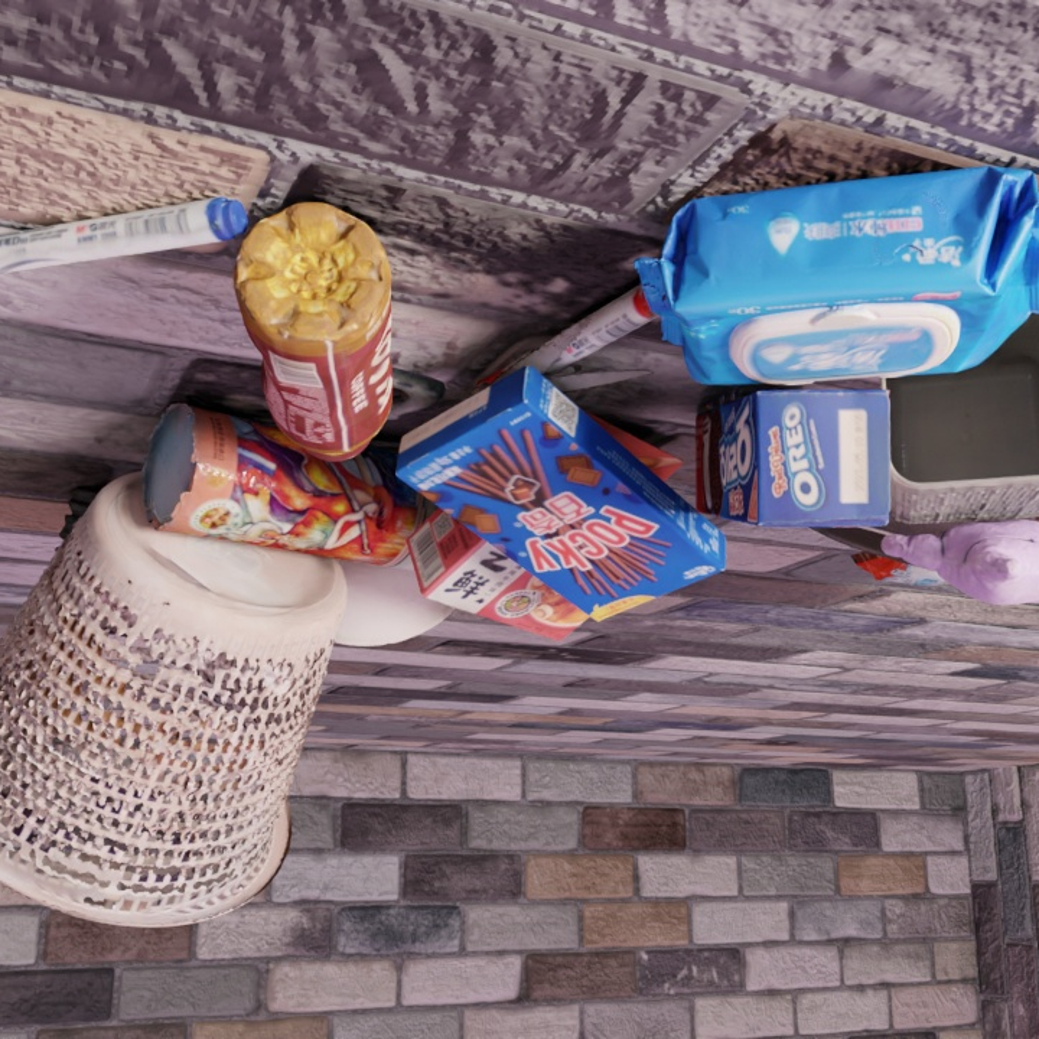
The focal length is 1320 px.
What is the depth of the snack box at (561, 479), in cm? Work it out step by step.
Opposite edges: (448, 408), (665, 593)
Real span ≈ 14.1 cm
Apparent span = √((665 − 448)² + (593 − 408)²) = 285 px
Distance from the camera = focal length × real span ÷ apparent span = 1320 × 14.1 ÷ 285 = 65.3 cm
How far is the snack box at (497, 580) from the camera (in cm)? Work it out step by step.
Opposite edges: (605, 421), (485, 618)
Real span ≈ 12.9 cm
Apparent span = √((605 − 485)² + (618 − 421)²) = 231 px
Distance from the camera = focal length × real span ÷ apparent span = 1320 × 12.9 ÷ 231 = 73.7 cm
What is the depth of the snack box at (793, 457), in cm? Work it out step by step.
Opposite edges: (695, 454), (890, 454)
Real span ≈ 9.1 cm
Apparent span = 890 − 695 = 195 px
Distance from the camera = focal length × real span ÷ apparent span = 1320 × 9.1 ÷ 195 = 61.6 cm
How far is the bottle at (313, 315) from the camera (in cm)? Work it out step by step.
Opposite edges: (318, 201), (321, 460)
Real span ≈ 11.0 cm
Apparent span = √((321 − 318)² + (460 − 201)²) = 259 px
Distance from the camera = focal length × real span ÷ apparent span = 1320 × 11.0 ÷ 259 = 56.1 cm
